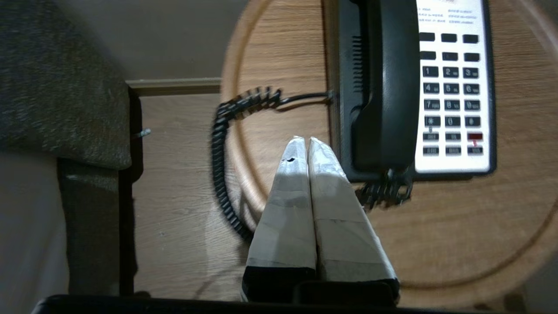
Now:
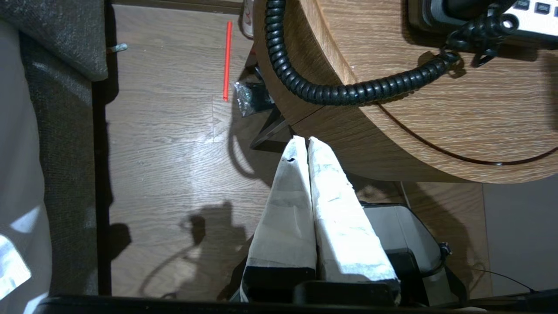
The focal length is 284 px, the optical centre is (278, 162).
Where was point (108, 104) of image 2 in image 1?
[134, 182]
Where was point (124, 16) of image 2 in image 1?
[149, 105]
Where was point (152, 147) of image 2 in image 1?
[171, 219]
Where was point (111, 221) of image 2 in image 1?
[135, 290]
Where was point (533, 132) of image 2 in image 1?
[476, 250]
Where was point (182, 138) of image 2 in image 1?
[198, 208]
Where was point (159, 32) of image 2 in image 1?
[178, 115]
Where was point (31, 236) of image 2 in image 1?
out of view
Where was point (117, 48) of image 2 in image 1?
[142, 133]
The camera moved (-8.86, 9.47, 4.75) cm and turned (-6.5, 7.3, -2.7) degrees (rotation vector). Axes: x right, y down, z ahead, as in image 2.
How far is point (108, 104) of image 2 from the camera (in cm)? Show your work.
Match in image 1: (134, 182)
Lens distortion: small
Without the rotation = (134, 182) rotated by (6.5, -7.3, 2.7) degrees = (85, 142)
Parallax in y = 142 - 104 = 38 px
Pixels from centre = 142 - 162 = -20 px
Depth = (focal length · move down - pixels from centre · move ahead) / parallax = (284 · 9.47 - (-20) · 4.75) / 38 = (2689.48 - (-95)) / 38 = 2784.48 / 38 = 73.3 cm
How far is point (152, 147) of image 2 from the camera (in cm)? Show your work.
Match in image 1: (171, 219)
Lens distortion: small
Without the rotation = (171, 219) rotated by (6.5, -7.3, 2.7) degrees = (127, 182)
Parallax in y = 182 - 147 = 35 px
Pixels from centre = 182 - 162 = 20 px
Depth = (focal length · move down - pixels from centre · move ahead) / parallax = (284 · 9.47 - 20 · 4.75) / 35 = (2689.48 - 95) / 35 = 2594.48 / 35 = 74.1 cm
